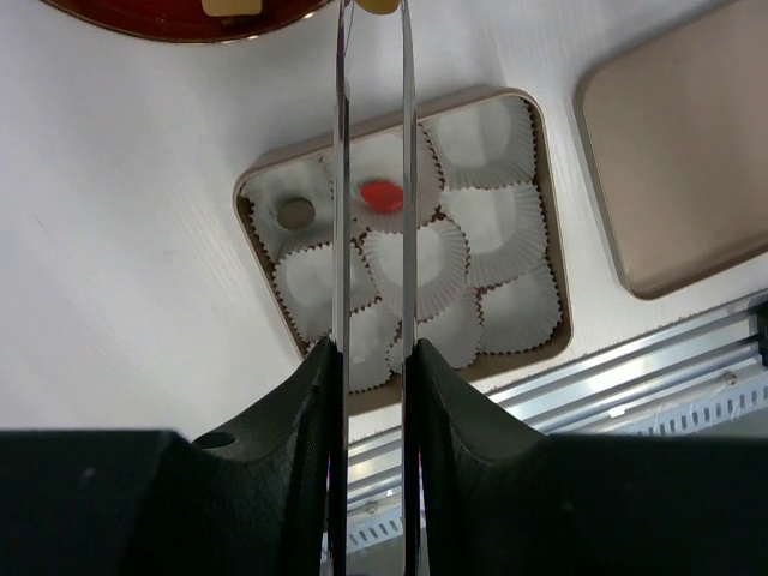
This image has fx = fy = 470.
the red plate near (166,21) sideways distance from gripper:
Left 12.2 cm.
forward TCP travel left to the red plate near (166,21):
21.2 cm.
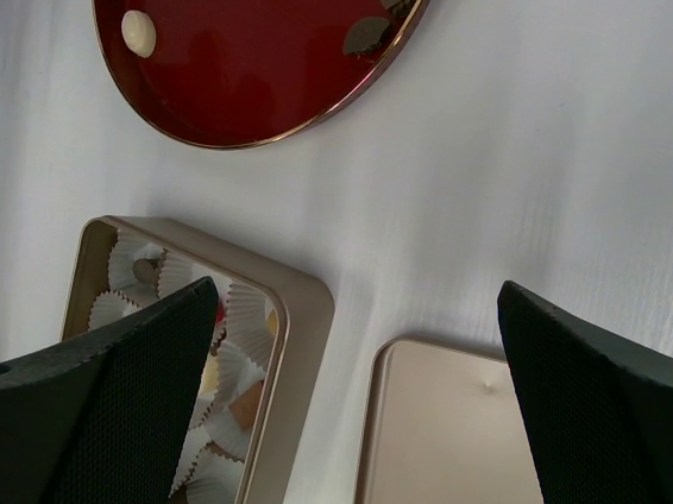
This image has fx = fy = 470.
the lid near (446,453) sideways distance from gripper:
Right 5.2 cm.
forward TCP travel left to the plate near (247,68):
22.4 cm.
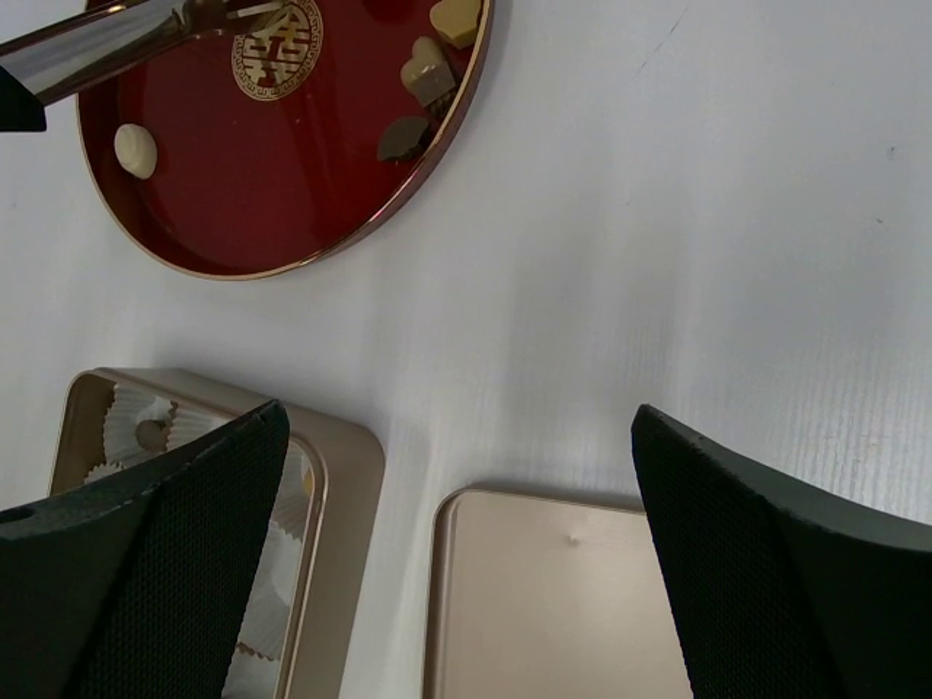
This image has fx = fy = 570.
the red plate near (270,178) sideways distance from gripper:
Left 11.9 cm.
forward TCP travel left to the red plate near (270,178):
22.0 cm.
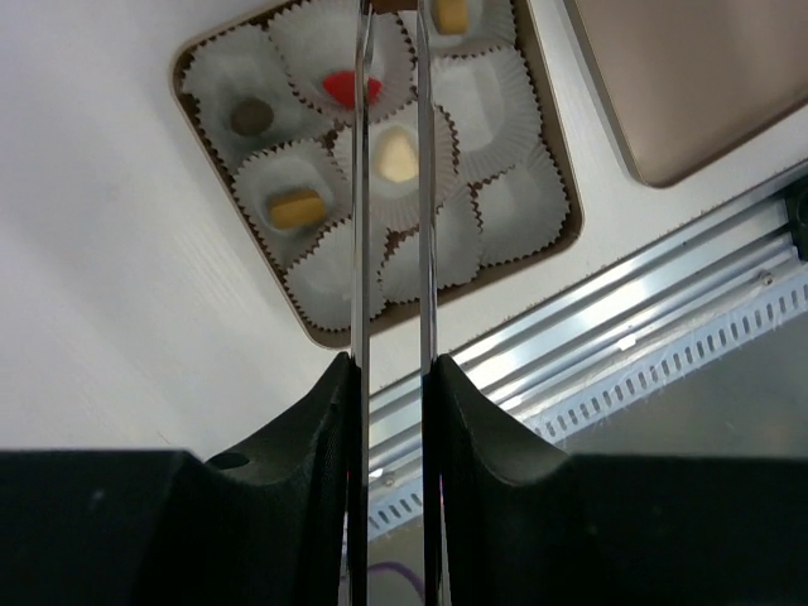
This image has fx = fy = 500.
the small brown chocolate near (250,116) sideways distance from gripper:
Left 8.4 cm.
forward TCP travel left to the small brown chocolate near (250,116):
18.4 cm.
